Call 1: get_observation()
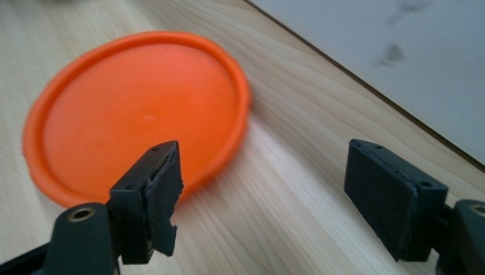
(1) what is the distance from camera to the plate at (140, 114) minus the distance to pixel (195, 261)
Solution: Seen from the camera, the plate at (140, 114) lies further off than pixel (195, 261) by about 46 millimeters.
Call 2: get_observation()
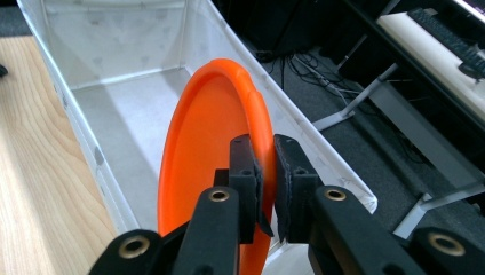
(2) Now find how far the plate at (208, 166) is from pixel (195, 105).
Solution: The Euclidean distance from pixel (195, 105) to the plate at (208, 166) measures 58 millimeters.
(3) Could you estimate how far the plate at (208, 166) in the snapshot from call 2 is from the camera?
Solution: The plate at (208, 166) in the snapshot from call 2 lies at roughly 206 millimeters from the camera.
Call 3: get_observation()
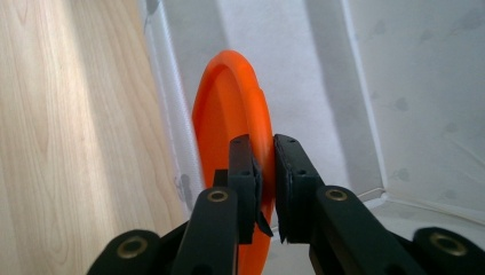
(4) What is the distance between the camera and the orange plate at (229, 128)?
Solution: The orange plate at (229, 128) has a depth from the camera of 183 millimeters.
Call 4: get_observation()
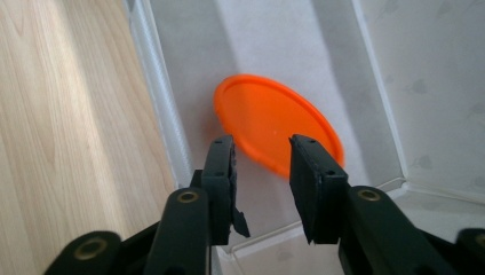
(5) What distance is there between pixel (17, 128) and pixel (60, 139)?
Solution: The 3D distance between pixel (17, 128) and pixel (60, 139) comes to 43 millimeters.
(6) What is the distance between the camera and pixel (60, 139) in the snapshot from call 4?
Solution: The estimated depth of pixel (60, 139) in the snapshot from call 4 from the camera is 266 millimeters.
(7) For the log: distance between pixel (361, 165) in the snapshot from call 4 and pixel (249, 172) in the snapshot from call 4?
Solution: distance from pixel (361, 165) in the snapshot from call 4 to pixel (249, 172) in the snapshot from call 4 is roughly 150 millimeters
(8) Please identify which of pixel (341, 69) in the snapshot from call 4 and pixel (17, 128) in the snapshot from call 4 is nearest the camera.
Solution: Looking at pixel (341, 69) in the snapshot from call 4 and pixel (17, 128) in the snapshot from call 4, the camera sits closer to pixel (17, 128) in the snapshot from call 4.
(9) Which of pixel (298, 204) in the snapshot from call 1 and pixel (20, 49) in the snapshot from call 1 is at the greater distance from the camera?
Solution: Comparing pixel (20, 49) in the snapshot from call 1 and pixel (298, 204) in the snapshot from call 1, the more distant object is pixel (20, 49) in the snapshot from call 1.
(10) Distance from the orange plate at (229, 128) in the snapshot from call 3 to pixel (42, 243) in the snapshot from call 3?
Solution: The actual distance between pixel (42, 243) in the snapshot from call 3 and the orange plate at (229, 128) in the snapshot from call 3 is close to 247 millimeters.
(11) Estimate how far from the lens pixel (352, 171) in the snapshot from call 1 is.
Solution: The scene depth at pixel (352, 171) in the snapshot from call 1 is 94 millimeters.
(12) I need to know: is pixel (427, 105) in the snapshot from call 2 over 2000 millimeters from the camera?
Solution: No.
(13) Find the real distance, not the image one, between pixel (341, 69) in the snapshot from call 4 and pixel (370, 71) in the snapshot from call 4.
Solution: As the crow flies, pixel (341, 69) in the snapshot from call 4 to pixel (370, 71) in the snapshot from call 4 is 41 millimeters.
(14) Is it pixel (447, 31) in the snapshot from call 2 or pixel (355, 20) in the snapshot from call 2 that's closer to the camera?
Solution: Of pixel (355, 20) in the snapshot from call 2 and pixel (447, 31) in the snapshot from call 2, the one nearer the lens is pixel (355, 20) in the snapshot from call 2.
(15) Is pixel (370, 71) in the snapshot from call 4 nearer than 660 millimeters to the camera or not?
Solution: Yes.
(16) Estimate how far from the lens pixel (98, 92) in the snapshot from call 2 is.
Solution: The camera sees pixel (98, 92) in the snapshot from call 2 at a depth of 486 millimeters.
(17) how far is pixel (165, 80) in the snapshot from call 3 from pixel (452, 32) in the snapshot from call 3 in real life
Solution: Pixel (452, 32) in the snapshot from call 3 and pixel (165, 80) in the snapshot from call 3 sit about 282 millimeters from each other.
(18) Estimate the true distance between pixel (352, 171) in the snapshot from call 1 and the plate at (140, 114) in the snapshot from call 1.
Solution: A straight line from pixel (352, 171) in the snapshot from call 1 to the plate at (140, 114) in the snapshot from call 1 would be 146 millimeters long.
